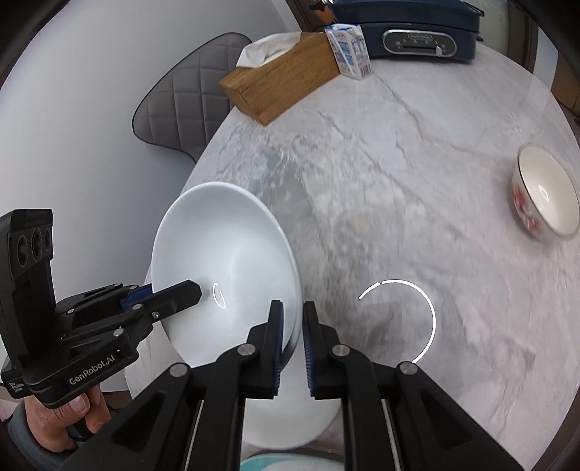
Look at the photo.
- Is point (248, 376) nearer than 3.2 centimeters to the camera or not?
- no
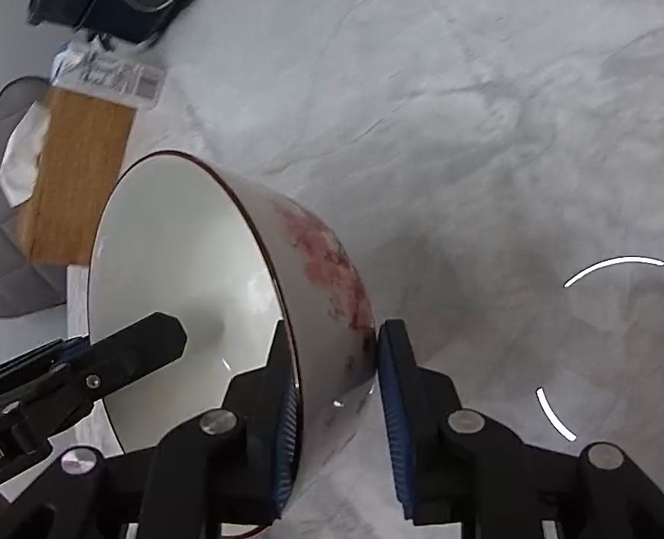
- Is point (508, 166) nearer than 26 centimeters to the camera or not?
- yes
